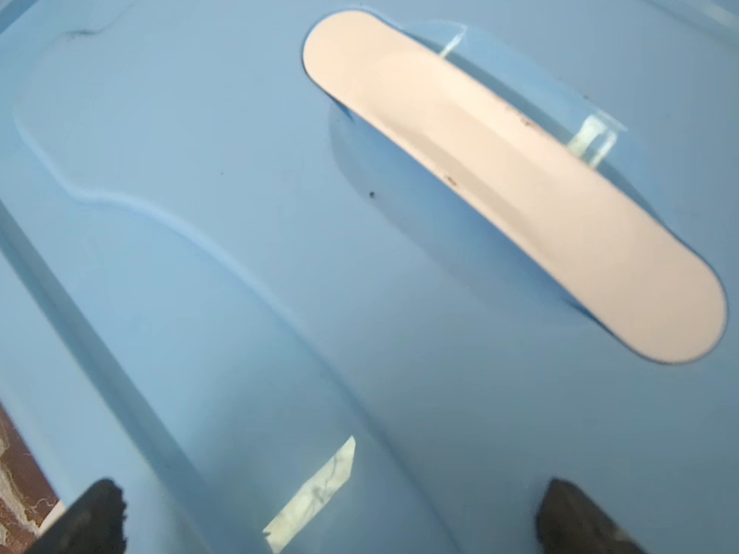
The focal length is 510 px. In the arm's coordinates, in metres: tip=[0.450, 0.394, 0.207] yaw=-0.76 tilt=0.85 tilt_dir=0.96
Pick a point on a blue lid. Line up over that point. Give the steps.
Blue lid: pixel (221, 291)
Spot straight below the gripper: (329, 495)
Offset right in the picture ~ -0.026 m
Offset up in the picture ~ 0.042 m
Picture right, in the arm's axes = (cos(yaw), sin(yaw)) = (cos(-0.76), sin(-0.76)) = (0.725, -0.689)
Picture up, in the arm's axes = (-sin(yaw), cos(yaw)) = (0.689, 0.725)
Move = offset right * picture right + offset up * picture up = -0.026 * (0.725, -0.689) + 0.042 * (0.689, 0.725) = (0.010, 0.048) m
New position = tip + move = (0.450, 0.394) + (0.010, 0.048) = (0.460, 0.442) m
Length of the move = sqrt(0.010**2 + 0.048**2) = 0.049 m
Lined up before the move (within 0.02 m)? 0.049 >= 0.02, so no
